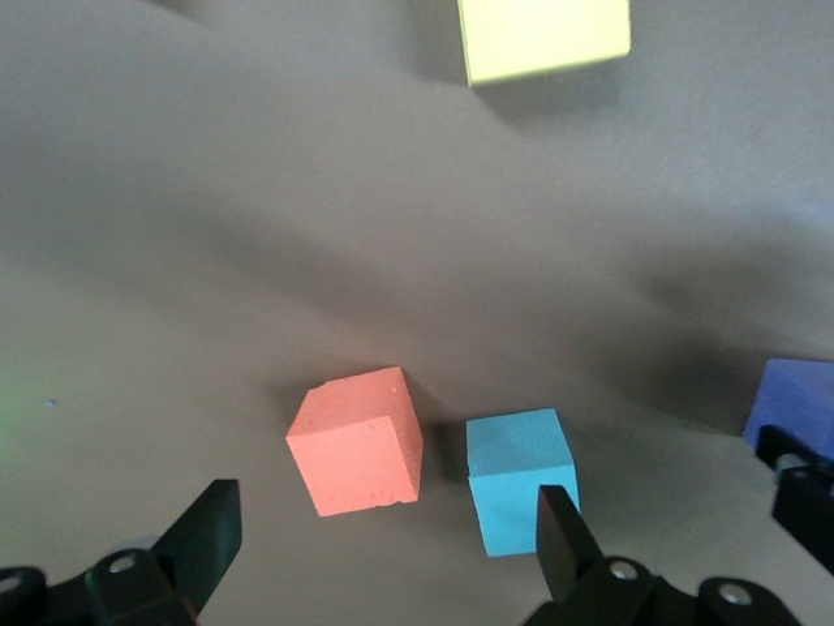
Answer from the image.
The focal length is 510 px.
* **TCP aim correction toward the yellow cube at column 514, row 38 (millimetres):** right 47, up 169
* **the block at column 519, row 453 offset from gripper (L/R) (millimetres):** right 67
* **the yellow cube at column 514, row 38 forward offset from fingertips along the approach axis (millimetres):** 48
